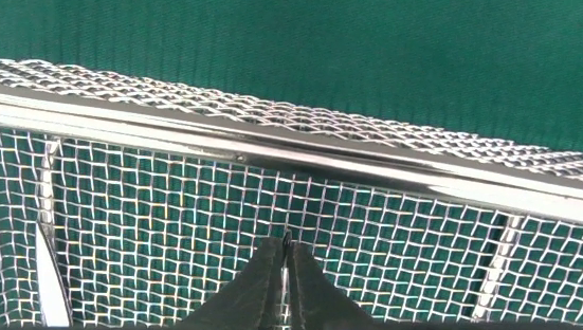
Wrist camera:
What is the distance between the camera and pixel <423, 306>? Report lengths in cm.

About 16.0 cm.

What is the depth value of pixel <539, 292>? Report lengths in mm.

About 154 mm.

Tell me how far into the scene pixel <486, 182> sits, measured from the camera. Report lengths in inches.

About 3.0 in.

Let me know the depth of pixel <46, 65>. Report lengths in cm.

About 13.5 cm.

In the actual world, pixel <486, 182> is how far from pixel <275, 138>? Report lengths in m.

About 0.036 m.

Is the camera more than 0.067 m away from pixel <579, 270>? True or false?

True.

